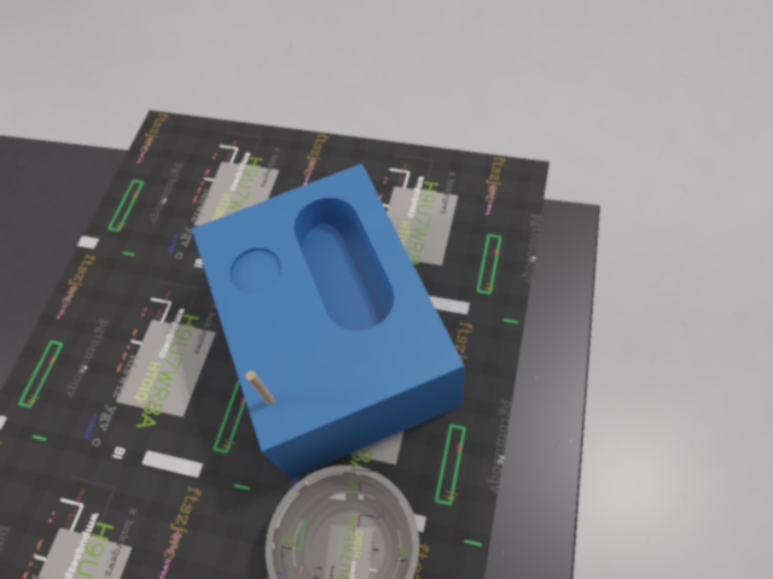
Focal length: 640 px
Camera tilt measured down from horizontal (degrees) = 62
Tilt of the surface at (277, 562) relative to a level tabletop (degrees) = 73
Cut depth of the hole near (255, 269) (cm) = 0.4
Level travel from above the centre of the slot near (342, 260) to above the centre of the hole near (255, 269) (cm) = 5.9
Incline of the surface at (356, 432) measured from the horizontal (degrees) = 90
